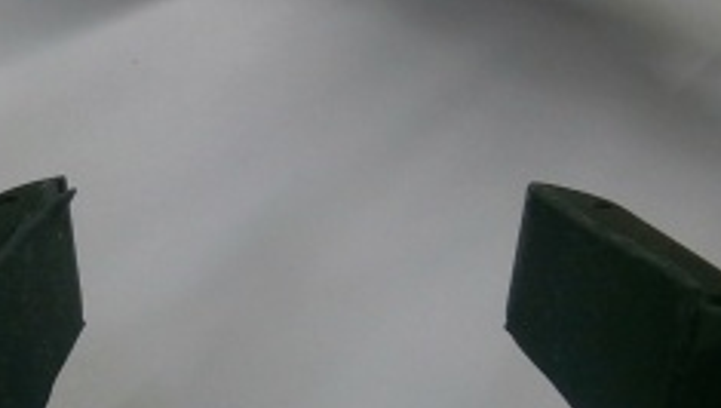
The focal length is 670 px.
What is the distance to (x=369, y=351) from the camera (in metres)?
0.17

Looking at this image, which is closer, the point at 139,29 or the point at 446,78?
the point at 139,29

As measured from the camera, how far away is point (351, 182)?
19.5 centimetres

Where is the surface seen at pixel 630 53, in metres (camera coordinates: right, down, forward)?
(0.101, -0.057, 0.277)

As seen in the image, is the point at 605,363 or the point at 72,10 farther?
the point at 72,10

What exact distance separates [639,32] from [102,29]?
0.21 meters

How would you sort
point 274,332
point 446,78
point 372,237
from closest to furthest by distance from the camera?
point 274,332, point 372,237, point 446,78

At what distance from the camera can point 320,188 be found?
191 millimetres

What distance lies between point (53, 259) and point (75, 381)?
0.199 feet

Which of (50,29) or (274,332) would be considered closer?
(274,332)

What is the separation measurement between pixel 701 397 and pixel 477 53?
18.1 cm

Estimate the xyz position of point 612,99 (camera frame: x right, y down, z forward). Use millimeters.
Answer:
(88, -37, 258)

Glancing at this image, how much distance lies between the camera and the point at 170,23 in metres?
0.20

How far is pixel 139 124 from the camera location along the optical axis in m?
0.18

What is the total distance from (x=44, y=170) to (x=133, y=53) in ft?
0.16

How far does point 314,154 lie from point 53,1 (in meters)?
0.09

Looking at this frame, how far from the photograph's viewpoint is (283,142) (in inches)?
7.67

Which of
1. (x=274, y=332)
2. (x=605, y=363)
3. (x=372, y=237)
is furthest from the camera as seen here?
(x=372, y=237)

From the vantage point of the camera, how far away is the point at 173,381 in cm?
14.5

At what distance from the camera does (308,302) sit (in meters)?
0.17

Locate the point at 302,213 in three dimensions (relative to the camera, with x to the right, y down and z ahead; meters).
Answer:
(-0.016, 0.003, 0.184)

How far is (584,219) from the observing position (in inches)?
3.82
